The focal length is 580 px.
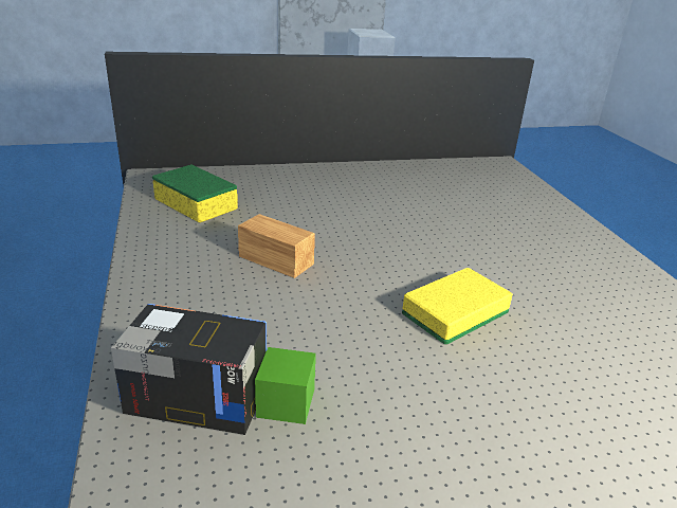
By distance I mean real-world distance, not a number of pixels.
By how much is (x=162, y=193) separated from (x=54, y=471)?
2.261 feet

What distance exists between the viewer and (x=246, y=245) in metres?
0.769

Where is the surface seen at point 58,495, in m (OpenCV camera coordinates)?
(-0.546, 0.472, 1.161)

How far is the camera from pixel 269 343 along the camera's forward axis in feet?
2.078

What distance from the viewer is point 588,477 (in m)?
0.496

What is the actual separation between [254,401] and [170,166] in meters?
0.628

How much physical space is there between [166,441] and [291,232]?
321 millimetres

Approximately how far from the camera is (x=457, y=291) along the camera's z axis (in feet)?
2.256

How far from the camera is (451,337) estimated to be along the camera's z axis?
2.108ft

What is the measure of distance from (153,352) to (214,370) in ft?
0.174

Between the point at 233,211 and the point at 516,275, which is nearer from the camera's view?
the point at 516,275

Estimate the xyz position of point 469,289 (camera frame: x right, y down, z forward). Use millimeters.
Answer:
(156, 42, 693)

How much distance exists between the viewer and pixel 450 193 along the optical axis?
3.321ft

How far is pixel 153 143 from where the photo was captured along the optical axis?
1.021m

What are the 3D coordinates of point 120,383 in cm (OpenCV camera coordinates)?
(-19.1, 11.3, 51.8)

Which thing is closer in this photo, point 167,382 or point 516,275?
point 167,382

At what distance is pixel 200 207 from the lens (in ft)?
2.804

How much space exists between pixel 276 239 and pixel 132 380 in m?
0.276

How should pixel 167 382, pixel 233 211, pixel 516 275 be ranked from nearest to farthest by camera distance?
pixel 167 382 → pixel 516 275 → pixel 233 211

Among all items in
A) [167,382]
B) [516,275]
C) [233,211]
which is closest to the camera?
[167,382]

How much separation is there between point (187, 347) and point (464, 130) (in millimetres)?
817

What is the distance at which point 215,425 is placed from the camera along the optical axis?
0.522m
